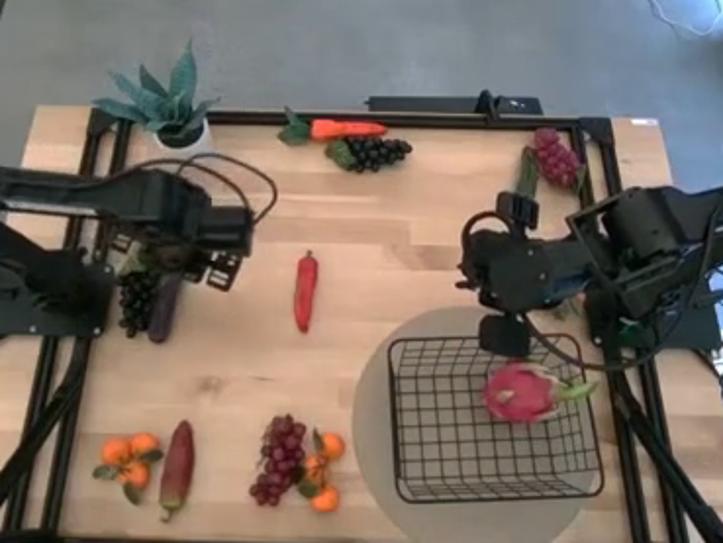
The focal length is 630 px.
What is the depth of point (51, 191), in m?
0.669
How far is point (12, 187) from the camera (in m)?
0.660
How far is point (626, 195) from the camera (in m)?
0.569
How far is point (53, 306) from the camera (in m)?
0.932
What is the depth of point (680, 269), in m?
0.832
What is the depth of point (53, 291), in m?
0.895
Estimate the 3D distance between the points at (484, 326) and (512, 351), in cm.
3.9
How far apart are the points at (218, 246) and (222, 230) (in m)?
0.021
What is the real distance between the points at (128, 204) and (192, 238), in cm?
8.7
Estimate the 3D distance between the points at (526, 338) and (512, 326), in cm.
2.4
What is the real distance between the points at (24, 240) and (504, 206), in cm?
62.3
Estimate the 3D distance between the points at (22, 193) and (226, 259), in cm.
27.9
